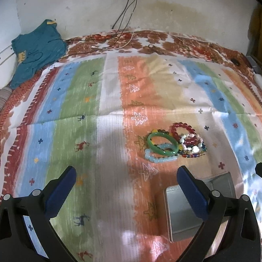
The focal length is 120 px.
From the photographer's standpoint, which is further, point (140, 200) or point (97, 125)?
point (97, 125)

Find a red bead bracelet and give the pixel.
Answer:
[182, 129]

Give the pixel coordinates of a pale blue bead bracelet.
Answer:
(160,159)

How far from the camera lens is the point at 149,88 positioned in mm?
391

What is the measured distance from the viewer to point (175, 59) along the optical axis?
0.548m

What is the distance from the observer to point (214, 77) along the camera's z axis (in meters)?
0.483

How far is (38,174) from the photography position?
0.712 ft

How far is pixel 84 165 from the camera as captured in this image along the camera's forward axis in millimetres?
238

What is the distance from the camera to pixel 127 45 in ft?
2.008

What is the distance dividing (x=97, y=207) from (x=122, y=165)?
9.7cm

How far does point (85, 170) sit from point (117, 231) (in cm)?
13.7

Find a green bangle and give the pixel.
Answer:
(162, 143)

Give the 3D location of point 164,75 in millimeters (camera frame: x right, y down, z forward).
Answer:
(134, -216, 440)

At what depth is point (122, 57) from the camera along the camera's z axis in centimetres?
52.4

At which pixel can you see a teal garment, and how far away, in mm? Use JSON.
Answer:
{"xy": [37, 50], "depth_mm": 489}

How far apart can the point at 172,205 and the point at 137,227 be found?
7.7 centimetres

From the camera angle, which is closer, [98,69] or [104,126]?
[104,126]

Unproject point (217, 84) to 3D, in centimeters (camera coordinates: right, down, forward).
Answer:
(41.0, -21.9, 44.7)

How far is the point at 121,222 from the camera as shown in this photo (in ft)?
0.569

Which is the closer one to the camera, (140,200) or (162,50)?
(140,200)

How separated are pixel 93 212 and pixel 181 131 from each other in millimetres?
272
